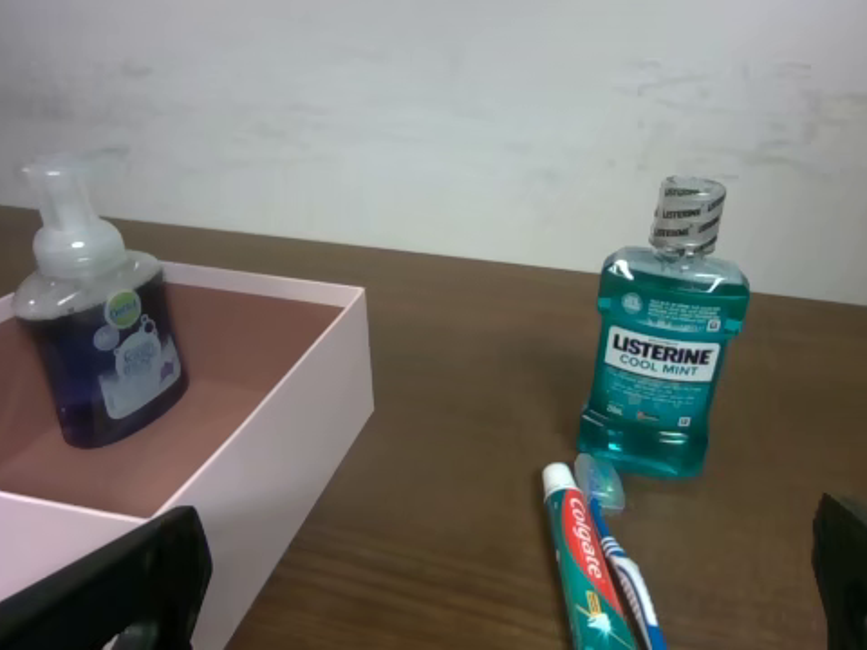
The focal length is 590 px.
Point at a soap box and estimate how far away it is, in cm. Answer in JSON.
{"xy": [26, 499], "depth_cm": 20.4}
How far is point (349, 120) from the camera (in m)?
0.605
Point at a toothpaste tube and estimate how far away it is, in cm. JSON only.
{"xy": [584, 598], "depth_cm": 26.2}
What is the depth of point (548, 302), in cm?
56.2
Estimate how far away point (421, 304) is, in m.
0.549
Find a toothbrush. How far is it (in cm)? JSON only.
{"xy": [624, 566], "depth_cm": 28.0}
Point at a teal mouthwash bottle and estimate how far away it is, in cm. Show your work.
Position in the image: (676, 291)
Opposite edges: (602, 315), (732, 335)
Span in pixels = sqrt((732 - 602)^2 + (335 - 315)^2) = 132 px
Real span: about 6.9 cm
Distance from the camera = focal length * real span / span in pixels = 590 * 6.9 / 132 = 30.8 cm
